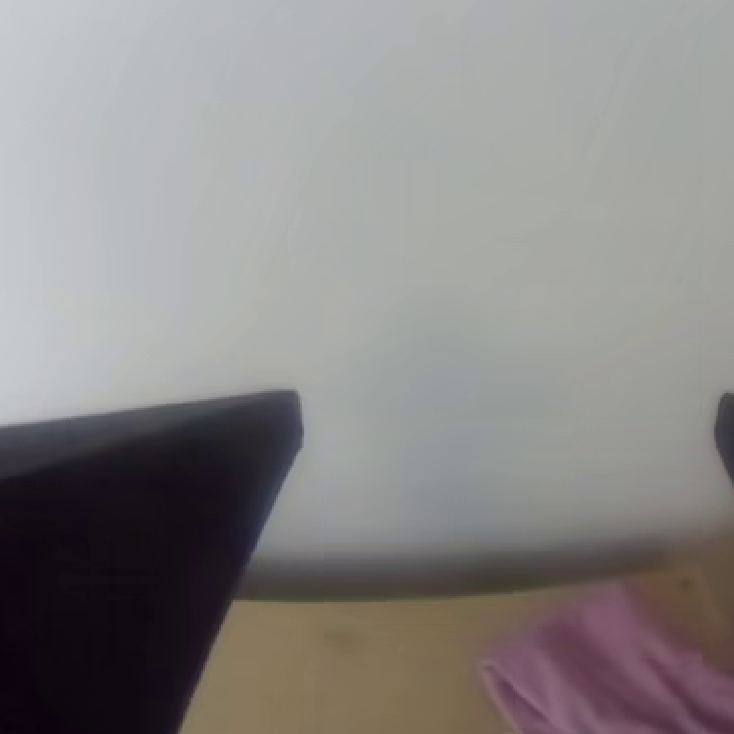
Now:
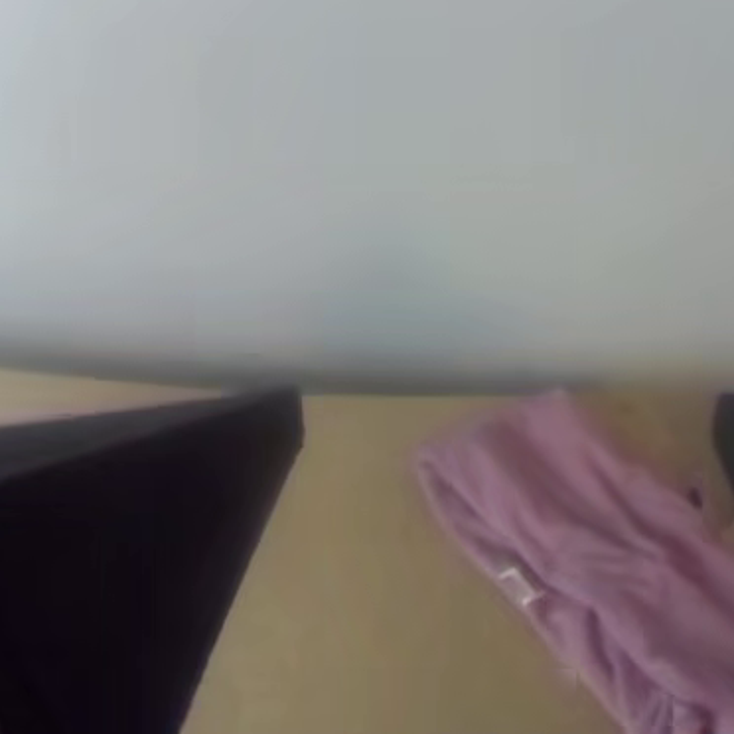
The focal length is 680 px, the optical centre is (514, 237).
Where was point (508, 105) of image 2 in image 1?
[542, 305]
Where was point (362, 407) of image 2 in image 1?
[423, 609]
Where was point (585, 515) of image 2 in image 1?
[644, 709]
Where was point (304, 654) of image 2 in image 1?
out of view
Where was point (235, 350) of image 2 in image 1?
[295, 543]
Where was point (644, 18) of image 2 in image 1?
[673, 201]
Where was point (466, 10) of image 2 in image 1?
[491, 219]
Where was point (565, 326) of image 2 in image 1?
[618, 496]
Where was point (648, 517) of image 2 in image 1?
[704, 705]
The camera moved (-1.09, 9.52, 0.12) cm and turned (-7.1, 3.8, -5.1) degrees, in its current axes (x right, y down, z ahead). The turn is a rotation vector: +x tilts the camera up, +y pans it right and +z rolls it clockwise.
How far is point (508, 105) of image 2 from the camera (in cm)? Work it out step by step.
Match in image 1: (542, 305)
Lens distortion: small
With the camera's turn undone = (542, 305) rotated by (7.1, -3.8, 5.1) degrees = (494, 221)
Shift in y = 221 - 105 = 116 px
Pixels from centre = 221 - 237 = -16 px
Depth = (focal length * move down - pixels from centre * move ahead) / shift = (680 * 9.52 - (-16) * 0.12) / 116 = (6473.6 - (-1.92)) / 116 = 6475.52 / 116 = 55.8 cm
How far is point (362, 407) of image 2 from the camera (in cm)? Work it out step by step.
Match in image 1: (423, 609)
Lens distortion: too large to triangulate
Estimated depth ~ 50.4 cm
